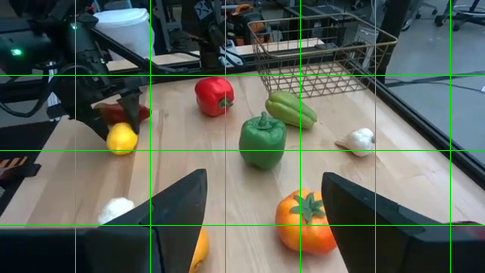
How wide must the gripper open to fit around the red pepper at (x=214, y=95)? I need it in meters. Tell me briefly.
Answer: About 0.080 m, judging by the image.
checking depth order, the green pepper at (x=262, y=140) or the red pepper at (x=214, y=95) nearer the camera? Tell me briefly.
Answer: The green pepper is closer.
